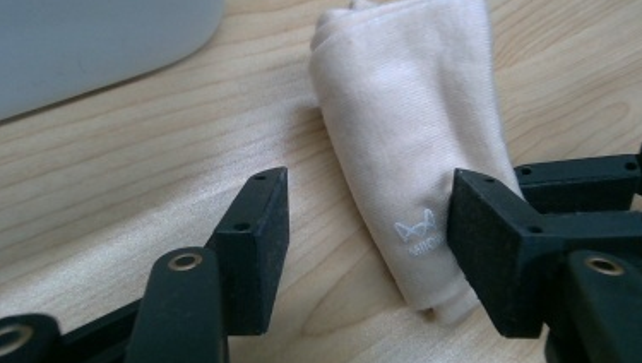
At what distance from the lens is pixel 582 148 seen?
0.164 m

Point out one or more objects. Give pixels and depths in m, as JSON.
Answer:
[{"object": "cream folded cloth", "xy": [416, 134], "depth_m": 0.106}]

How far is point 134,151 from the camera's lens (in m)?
0.113

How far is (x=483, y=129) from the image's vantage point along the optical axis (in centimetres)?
9.5

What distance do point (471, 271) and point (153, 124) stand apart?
0.101m

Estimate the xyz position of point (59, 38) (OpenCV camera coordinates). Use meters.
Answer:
(-0.064, -0.035, 0.092)

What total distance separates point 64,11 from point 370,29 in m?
0.074

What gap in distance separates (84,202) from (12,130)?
0.030m

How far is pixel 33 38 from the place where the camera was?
0.290 feet

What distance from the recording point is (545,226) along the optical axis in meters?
0.066

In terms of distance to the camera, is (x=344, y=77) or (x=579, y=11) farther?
(x=579, y=11)

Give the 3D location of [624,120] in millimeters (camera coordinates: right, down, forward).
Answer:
(153, -31, 181)

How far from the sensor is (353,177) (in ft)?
0.367

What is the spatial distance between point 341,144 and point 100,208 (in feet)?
0.229

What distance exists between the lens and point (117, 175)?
109 millimetres

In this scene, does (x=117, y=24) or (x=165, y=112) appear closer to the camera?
(x=117, y=24)

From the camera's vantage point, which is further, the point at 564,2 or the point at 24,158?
the point at 564,2

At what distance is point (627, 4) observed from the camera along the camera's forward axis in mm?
236
